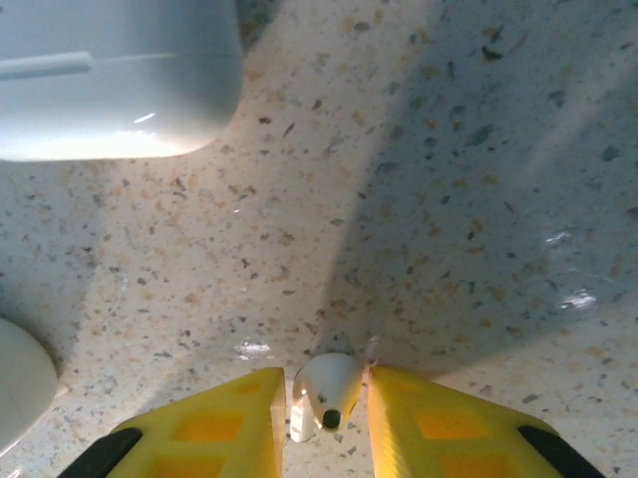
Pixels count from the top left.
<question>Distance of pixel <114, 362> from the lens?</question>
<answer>0.111 m.</answer>
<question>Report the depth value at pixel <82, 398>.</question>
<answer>0.122 m.</answer>
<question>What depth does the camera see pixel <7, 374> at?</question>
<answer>0.102 m.</answer>
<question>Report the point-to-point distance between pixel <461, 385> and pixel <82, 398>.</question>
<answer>0.114 m.</answer>
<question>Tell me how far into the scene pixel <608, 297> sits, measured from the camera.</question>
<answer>0.072 m.</answer>
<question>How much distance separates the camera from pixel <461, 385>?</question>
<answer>0.087 m.</answer>
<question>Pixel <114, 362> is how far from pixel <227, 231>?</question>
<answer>0.060 m.</answer>
